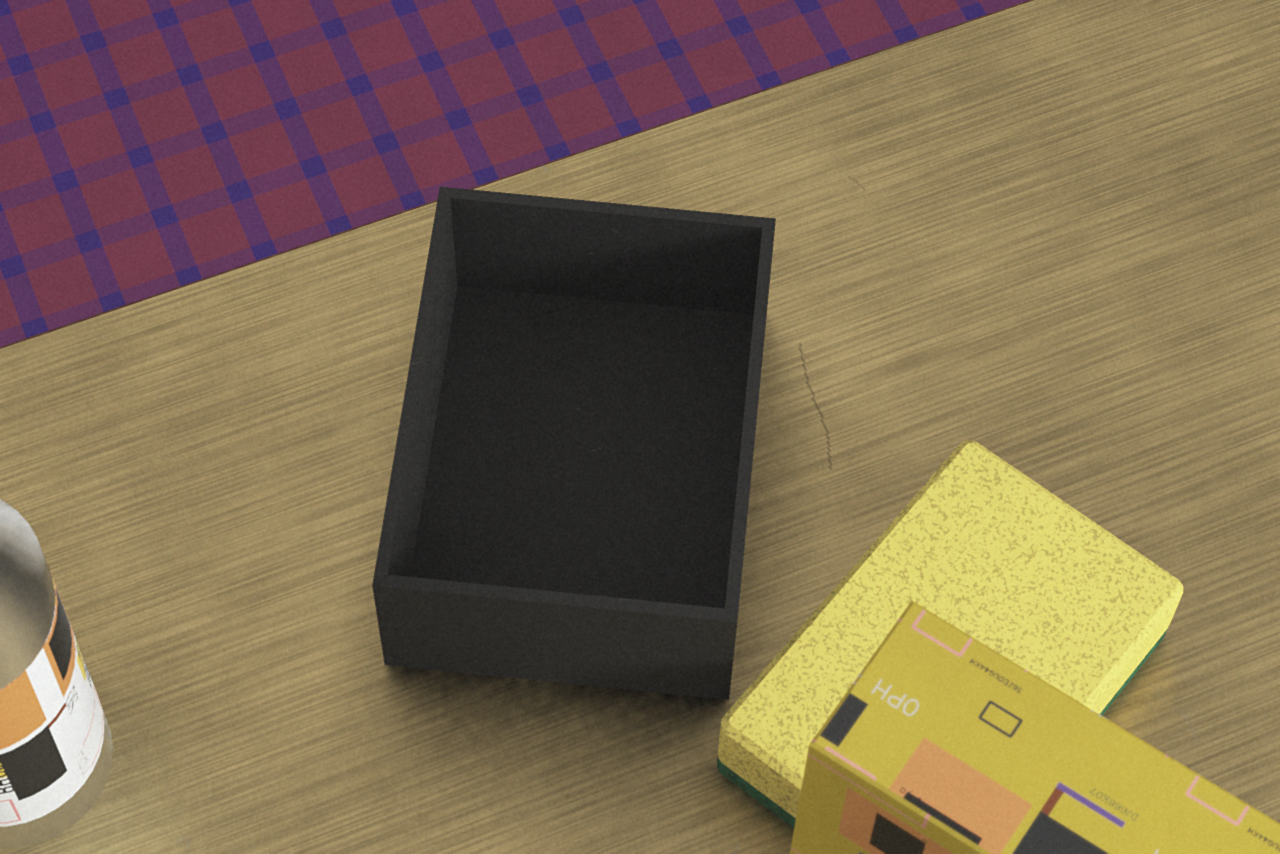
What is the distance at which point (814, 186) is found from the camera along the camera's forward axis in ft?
2.629

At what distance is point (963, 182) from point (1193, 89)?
0.078 meters

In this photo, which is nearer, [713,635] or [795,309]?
[713,635]

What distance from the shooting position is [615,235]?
2.455 feet

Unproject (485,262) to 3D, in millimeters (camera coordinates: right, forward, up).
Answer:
(-43, 767, 46)

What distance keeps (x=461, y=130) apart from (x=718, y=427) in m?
1.217

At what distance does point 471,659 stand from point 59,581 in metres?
0.114

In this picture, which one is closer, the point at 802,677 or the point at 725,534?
the point at 802,677

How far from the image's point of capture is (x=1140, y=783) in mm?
538

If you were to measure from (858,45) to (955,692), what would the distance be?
148.3 cm

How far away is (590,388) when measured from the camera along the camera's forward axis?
763 millimetres

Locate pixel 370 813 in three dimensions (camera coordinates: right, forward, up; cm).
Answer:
(-6.9, 70.4, -9.9)

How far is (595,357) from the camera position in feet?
2.520

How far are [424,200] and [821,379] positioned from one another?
46.25 inches

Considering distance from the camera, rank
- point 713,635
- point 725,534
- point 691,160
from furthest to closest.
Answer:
1. point 691,160
2. point 725,534
3. point 713,635

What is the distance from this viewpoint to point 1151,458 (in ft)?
2.488

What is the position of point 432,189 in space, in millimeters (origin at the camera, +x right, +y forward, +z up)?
(-145, 1922, 166)

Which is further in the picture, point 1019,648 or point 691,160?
point 691,160

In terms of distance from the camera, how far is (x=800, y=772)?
680 millimetres

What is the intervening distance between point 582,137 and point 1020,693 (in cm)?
142.8

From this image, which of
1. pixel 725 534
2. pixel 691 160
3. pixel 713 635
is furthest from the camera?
pixel 691 160

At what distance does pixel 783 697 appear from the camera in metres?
0.690

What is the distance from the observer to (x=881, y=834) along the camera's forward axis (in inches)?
21.80
